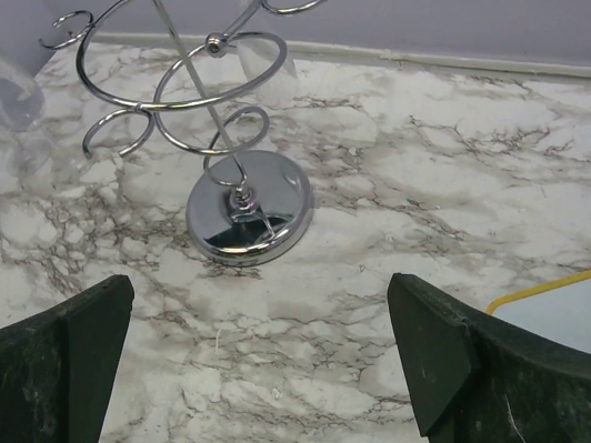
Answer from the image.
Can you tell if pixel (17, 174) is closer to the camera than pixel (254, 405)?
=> Nope.
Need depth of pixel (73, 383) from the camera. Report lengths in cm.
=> 10.2 centimeters.
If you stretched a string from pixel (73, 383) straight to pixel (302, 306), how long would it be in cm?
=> 33.6 centimeters.
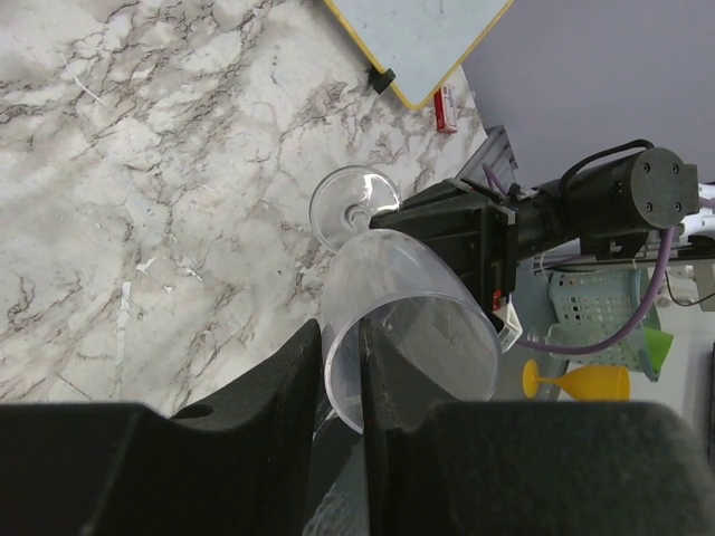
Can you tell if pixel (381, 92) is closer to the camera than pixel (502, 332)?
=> Nope.
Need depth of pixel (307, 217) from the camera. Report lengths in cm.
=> 46.9 centimeters.
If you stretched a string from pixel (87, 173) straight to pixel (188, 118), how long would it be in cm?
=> 9.8 centimeters.
